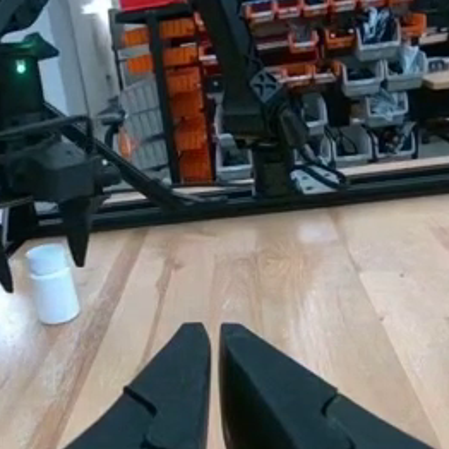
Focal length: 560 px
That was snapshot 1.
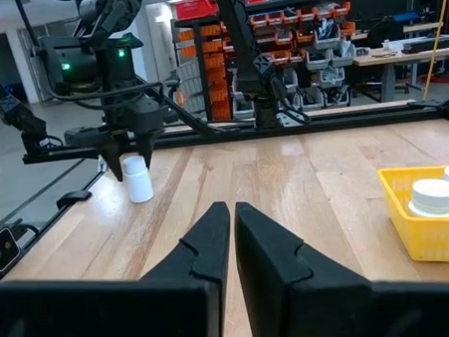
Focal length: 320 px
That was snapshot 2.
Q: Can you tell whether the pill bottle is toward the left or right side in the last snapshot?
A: Left
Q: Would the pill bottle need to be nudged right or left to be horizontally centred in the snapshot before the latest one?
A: Right
